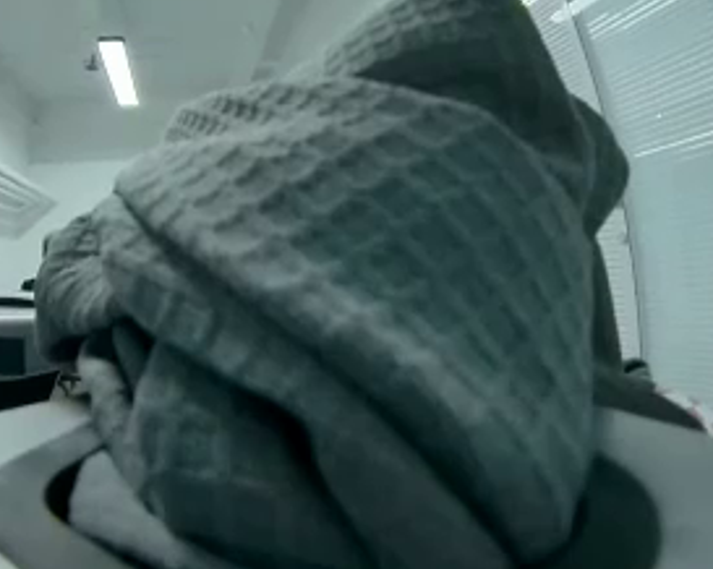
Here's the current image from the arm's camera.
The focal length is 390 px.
Looking through the camera, the spot at [24, 92] is about 3.0 meters away.
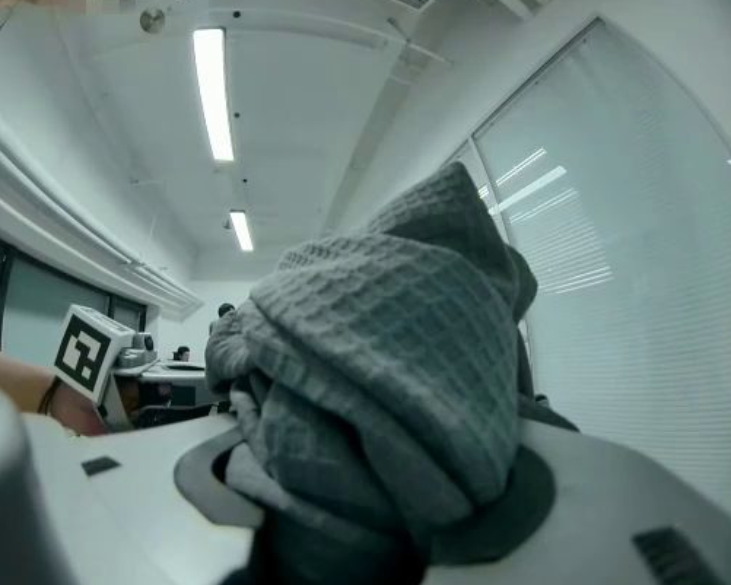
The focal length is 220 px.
Looking through the camera, the spot at [171, 312] is about 3.1 meters away.
